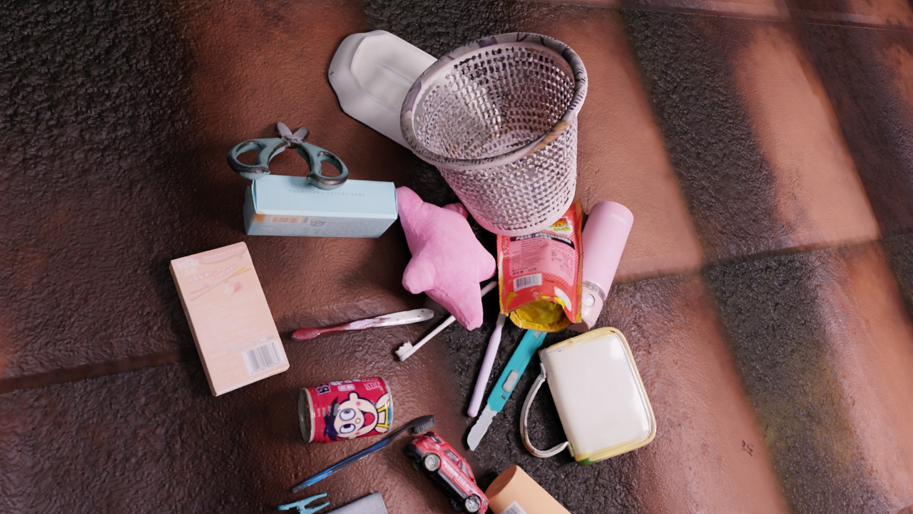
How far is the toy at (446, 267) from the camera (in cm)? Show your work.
Edge pixels: (459, 203), (468, 330)
Physical size parallel to the image plane ≈ 16.4 cm
Apparent size = √((468 − 459)² + (330 − 203)²) = 127 px
Focal length ≈ 650 px
Distance = focal length × physical size ÷ apparent size = 650 × 16.4 ÷ 127 = 83.9 cm
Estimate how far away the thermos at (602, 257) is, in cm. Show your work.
Edge pixels: (616, 202), (572, 330)
Physical size parallel to the image plane ≈ 19.7 cm
Apparent size = √((616 − 572)² + (330 − 202)²) = 135 px
Distance = focal length × physical size ÷ apparent size = 650 × 19.7 ÷ 135 = 94.9 cm
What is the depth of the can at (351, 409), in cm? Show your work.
Edge pixels: (298, 416), (392, 403)
Physical size parallel to the image plane ≈ 10.8 cm
Apparent size = √((392 − 298)² + (416 − 403)²) = 95 px
Distance = focal length × physical size ÷ apparent size = 650 × 10.8 ÷ 95 = 73.9 cm
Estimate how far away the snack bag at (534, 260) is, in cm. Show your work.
Edge pixels: (570, 205), (573, 324)
Physical size parallel to the image plane ≈ 16.3 cm
Apparent size = √((573 − 570)² + (324 − 205)²) = 119 px
Distance = focal length × physical size ÷ apparent size = 650 × 16.3 ÷ 119 = 89.0 cm
